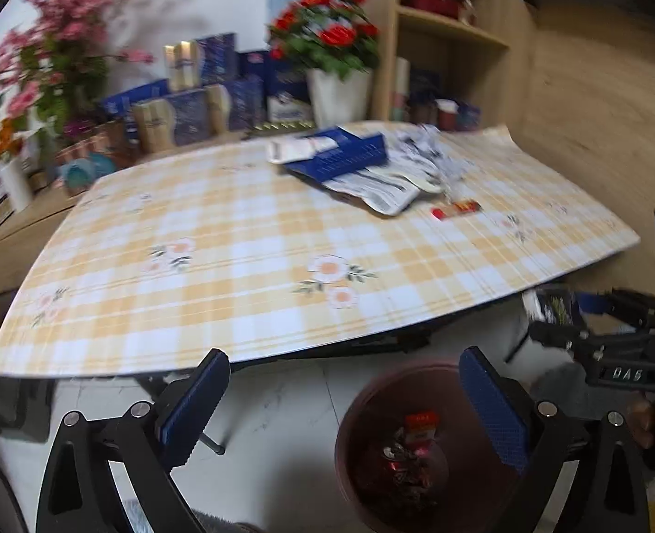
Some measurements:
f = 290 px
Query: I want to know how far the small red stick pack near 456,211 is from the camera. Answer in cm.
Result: 34.9 cm
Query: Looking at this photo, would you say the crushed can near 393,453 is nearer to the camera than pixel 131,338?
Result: no
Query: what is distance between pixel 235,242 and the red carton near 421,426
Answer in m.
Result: 0.417 m
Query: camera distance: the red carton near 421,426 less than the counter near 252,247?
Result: no
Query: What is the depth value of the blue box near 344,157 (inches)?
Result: 14.2 in
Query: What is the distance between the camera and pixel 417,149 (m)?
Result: 0.434 m
